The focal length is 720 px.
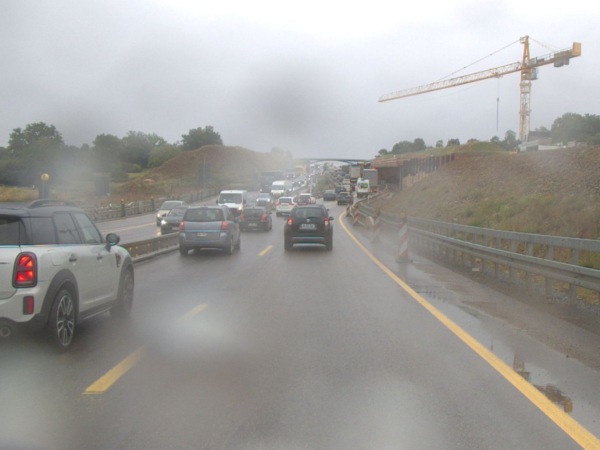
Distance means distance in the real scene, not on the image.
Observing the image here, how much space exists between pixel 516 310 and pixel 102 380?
23.8 ft

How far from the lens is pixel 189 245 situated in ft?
76.4

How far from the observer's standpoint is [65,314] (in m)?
7.42

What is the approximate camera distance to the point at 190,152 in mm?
23006

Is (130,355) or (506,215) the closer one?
(130,355)

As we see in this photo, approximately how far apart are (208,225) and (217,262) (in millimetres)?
1180

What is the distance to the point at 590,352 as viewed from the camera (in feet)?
26.0

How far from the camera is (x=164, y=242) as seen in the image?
23180mm

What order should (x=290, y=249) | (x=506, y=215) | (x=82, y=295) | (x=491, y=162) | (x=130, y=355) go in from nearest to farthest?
(x=130, y=355)
(x=82, y=295)
(x=290, y=249)
(x=506, y=215)
(x=491, y=162)

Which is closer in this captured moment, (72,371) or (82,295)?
(72,371)

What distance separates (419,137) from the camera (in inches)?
860

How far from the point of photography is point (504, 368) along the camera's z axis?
23.2 feet

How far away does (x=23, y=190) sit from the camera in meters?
6.85

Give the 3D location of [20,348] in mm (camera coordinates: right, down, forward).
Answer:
(-2560, 1081, 6730)

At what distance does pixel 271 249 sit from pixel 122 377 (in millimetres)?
19246

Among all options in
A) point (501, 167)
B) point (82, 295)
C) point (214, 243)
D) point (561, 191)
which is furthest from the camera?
point (501, 167)

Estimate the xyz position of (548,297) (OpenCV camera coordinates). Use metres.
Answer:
(4.85, 1.34, 13.83)

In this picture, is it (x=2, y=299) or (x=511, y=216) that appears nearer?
(x=2, y=299)

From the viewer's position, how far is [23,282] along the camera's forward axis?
6837 mm

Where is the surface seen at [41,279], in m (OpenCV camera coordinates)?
(-2.46, 0.50, 6.96)

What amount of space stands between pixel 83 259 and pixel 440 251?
19.0m

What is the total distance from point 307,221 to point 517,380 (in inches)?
765

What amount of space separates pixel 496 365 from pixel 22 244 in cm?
475
